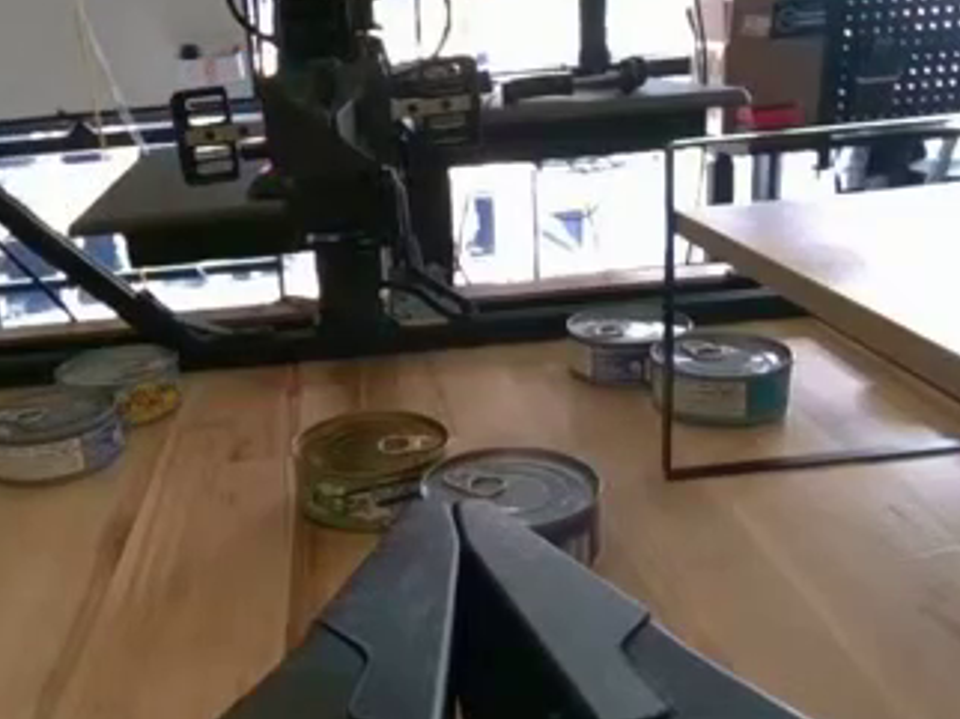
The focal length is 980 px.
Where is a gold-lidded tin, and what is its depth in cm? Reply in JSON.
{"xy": [368, 451], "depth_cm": 51.8}
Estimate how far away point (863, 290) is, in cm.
33.5
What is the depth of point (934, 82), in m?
2.14
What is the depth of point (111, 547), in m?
0.50
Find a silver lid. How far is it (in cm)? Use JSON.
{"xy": [725, 356], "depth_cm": 60.6}
